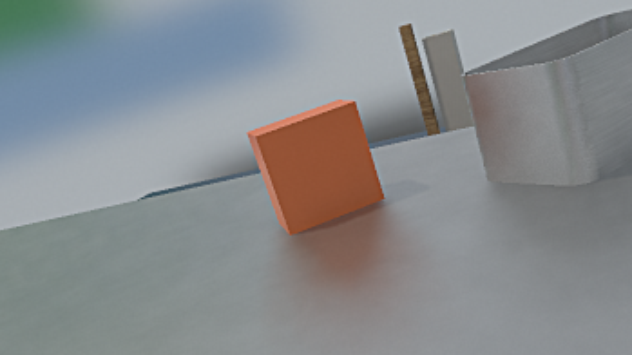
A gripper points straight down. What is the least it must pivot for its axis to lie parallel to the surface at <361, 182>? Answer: 0°
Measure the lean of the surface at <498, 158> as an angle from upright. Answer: 0°
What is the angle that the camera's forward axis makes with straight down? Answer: 78°
